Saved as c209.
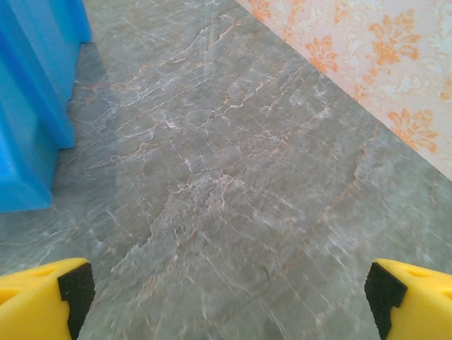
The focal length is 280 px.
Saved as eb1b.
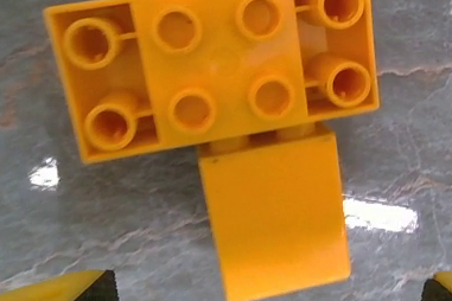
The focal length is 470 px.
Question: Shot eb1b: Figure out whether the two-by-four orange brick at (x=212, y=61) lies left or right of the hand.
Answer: left

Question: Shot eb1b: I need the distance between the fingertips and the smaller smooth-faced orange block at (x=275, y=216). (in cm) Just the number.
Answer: 1.9

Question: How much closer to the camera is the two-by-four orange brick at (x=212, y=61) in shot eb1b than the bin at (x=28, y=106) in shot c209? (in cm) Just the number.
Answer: 6.0

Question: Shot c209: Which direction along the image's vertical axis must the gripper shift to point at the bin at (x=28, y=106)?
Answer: up

